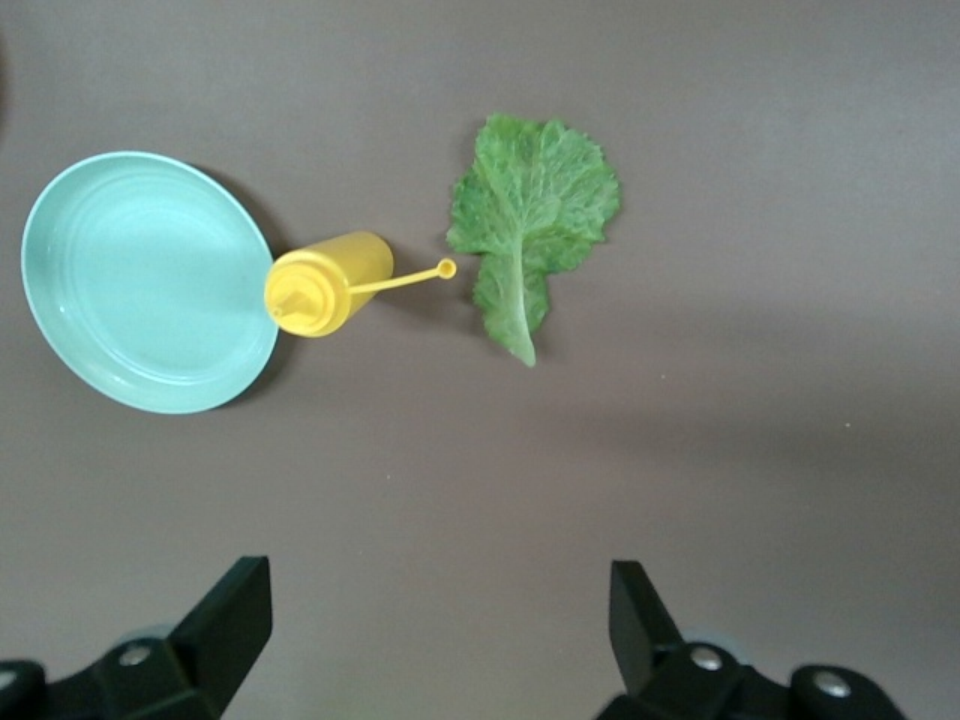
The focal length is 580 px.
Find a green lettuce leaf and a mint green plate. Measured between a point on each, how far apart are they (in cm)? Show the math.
Green lettuce leaf: at (537, 195), depth ≈ 40.7 cm
Mint green plate: at (147, 263), depth ≈ 44.8 cm
Offset in the image plane ≈ 30.2 cm
Depth offset = 44.8 − 40.7 = 4.1 cm
Total distance = √(offset in the image plane² + depth offset²) = √(30.2² + 4.1²) = 30.5 cm
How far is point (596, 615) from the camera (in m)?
0.53
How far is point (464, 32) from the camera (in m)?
0.39
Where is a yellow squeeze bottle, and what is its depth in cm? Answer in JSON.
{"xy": [318, 284], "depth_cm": 30.2}
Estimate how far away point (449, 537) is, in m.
0.52
